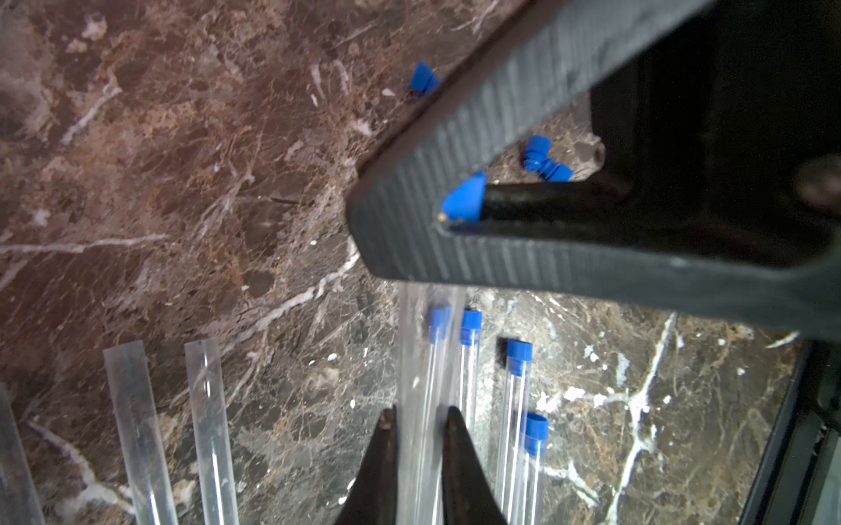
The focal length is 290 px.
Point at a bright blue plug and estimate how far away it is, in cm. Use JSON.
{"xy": [422, 75], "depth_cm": 19.3}
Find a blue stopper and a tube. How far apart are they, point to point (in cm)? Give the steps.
Blue stopper: at (471, 321), depth ≈ 17.8 cm
Tube: at (199, 351), depth ≈ 16.4 cm
Offset across the image ≈ 15.5 cm
Depth offset = 17.8 − 16.4 = 1.4 cm
Distance = √(offset across the image² + depth offset²) = √(15.5² + 1.4²) = 15.6 cm
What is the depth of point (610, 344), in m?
0.209
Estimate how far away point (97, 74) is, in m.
0.168
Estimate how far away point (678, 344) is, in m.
0.219
